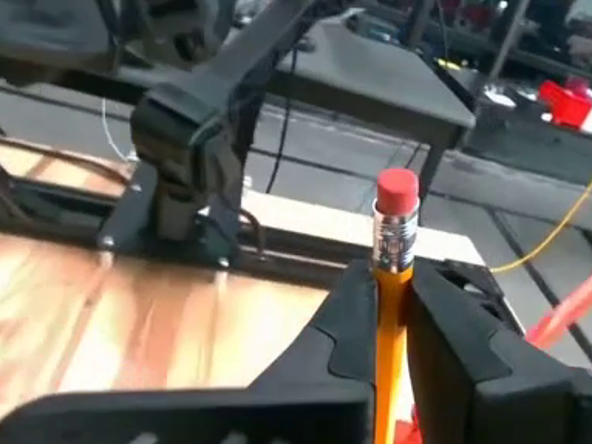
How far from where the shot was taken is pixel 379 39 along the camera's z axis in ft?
3.87

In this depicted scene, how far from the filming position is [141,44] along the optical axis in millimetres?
230

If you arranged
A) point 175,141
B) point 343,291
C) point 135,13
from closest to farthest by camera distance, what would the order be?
point 343,291 → point 135,13 → point 175,141

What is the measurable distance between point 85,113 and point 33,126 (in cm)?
29.4

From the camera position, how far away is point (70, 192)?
1.758ft

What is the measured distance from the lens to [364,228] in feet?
2.19

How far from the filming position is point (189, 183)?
18.17 inches

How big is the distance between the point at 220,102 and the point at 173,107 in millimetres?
39

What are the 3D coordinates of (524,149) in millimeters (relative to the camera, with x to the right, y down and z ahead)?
(1746, -553, 3623)

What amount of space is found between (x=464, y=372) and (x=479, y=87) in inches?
91.54

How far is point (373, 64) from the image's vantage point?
926 millimetres

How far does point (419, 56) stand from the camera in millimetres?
1130

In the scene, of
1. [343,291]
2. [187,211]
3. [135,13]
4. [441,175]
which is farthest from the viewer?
[441,175]

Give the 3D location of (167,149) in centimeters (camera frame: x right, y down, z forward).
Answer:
(-10.8, -6.3, 43.9)

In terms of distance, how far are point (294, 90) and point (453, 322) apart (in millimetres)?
717

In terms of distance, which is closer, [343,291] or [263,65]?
[343,291]

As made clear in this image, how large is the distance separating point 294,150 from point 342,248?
2440 millimetres

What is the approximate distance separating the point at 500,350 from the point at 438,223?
270.5 centimetres

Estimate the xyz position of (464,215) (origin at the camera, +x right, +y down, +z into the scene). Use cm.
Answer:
(99.2, -3.6, 284.9)

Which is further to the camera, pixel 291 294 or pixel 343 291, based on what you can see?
pixel 291 294

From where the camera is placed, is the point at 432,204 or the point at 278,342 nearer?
the point at 278,342

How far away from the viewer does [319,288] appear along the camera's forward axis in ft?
1.76

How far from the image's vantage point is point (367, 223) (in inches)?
26.80
